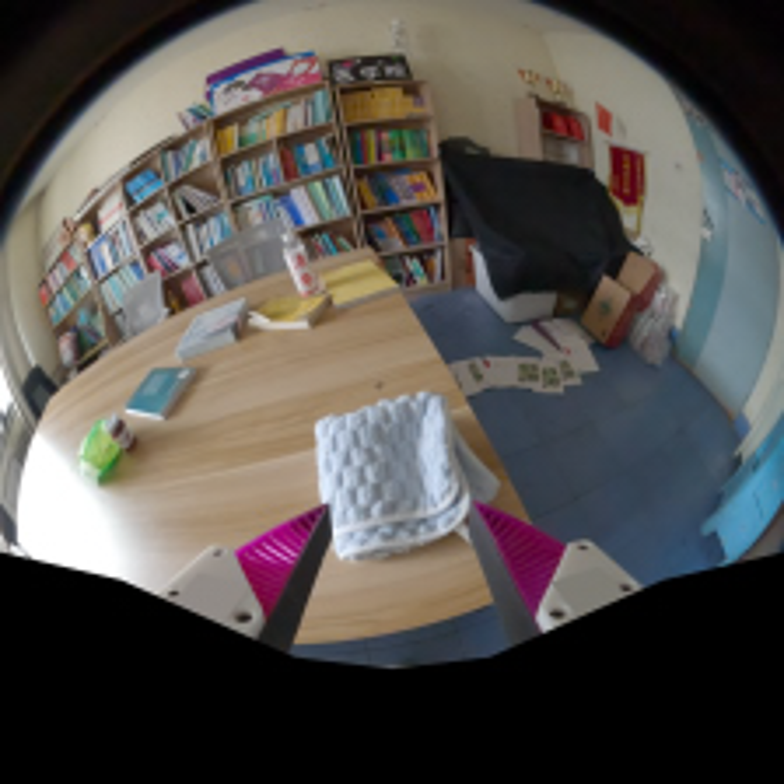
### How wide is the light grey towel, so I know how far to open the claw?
My estimate is 7.6 in.

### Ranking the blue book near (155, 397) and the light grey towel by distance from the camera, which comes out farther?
The blue book is the more distant one.

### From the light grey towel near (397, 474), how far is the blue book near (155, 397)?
I get 27.3 in.

